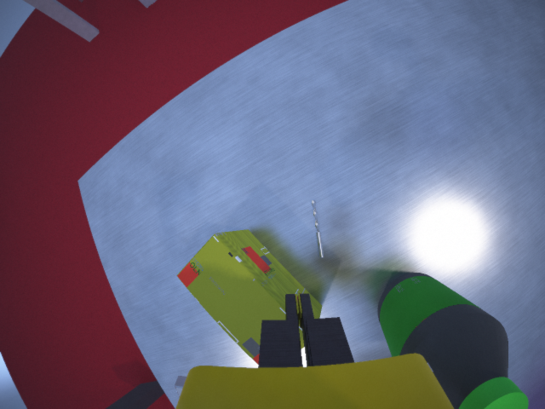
Query: Tell me which of the bottle at (x=450, y=342) and the box at (x=242, y=286) sits nearer to the lens. Reply in plain English.
Result: Out of the bottle at (x=450, y=342) and the box at (x=242, y=286), closest to the camera is the bottle.
Query: Estimate depth: point (x=410, y=77). Reply in plain English.
Result: The camera sees point (x=410, y=77) at a depth of 22.1 cm.
Query: Please tell me the depth of point (x=335, y=239) as seen from the camera. Reply in plain English.
Result: The range from the camera to point (x=335, y=239) is 23.2 cm.
